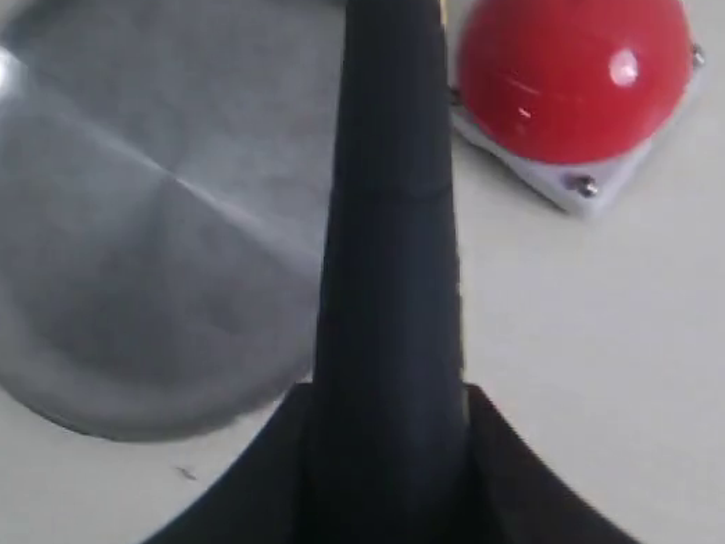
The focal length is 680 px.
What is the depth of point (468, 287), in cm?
30.4
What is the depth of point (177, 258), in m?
0.341
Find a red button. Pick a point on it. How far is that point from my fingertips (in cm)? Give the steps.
Where the fingertips would meet: at (391, 433), depth ≈ 12.0 cm
Red button: at (574, 52), depth ≈ 24.2 cm
Ahead = object depth − fingertip depth = 24.2 − 12.0 = 12.2 cm
Right of the fingertips ≈ 6.6 cm
Down from the fingertips ≈ -10.1 cm
Total distance = √(ahead² + right² + down²) = √(12.2² + 6.6² + (-10.1)²) = 17.2 cm
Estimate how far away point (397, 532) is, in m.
0.078
